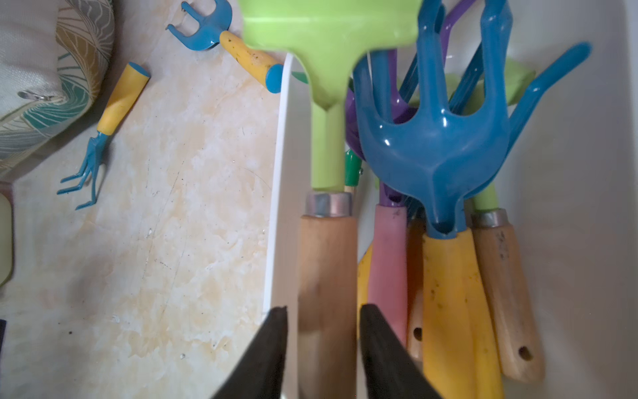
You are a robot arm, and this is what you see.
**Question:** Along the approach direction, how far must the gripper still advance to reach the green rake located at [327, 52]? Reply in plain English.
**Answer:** 3.7 centimeters or so.

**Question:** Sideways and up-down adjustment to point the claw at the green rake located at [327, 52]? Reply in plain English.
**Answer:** Move 0.2 centimeters to the right and 9.6 centimeters up to align with the green rake located at [327, 52].

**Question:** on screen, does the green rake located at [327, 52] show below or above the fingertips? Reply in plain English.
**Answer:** In the image, the green rake located at [327, 52] is above the fingertips.

